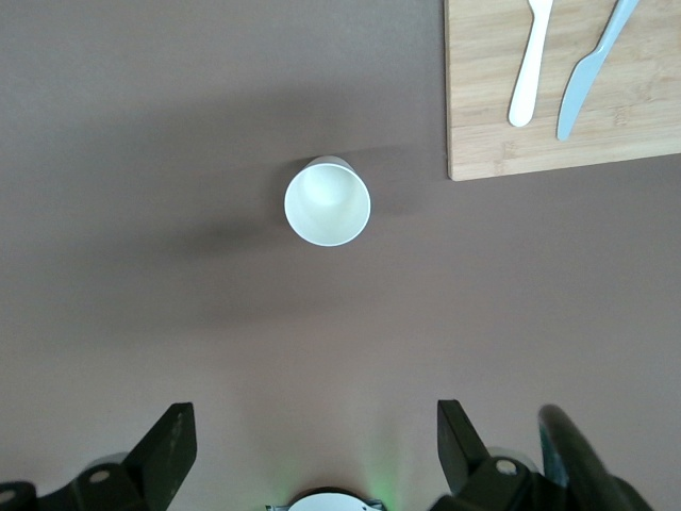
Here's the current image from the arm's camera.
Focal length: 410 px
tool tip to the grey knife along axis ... 24 centimeters
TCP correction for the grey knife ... Right: 24 centimeters, up: 21 centimeters
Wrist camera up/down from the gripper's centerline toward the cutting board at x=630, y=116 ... Up
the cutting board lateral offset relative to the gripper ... Right: 29 centimeters
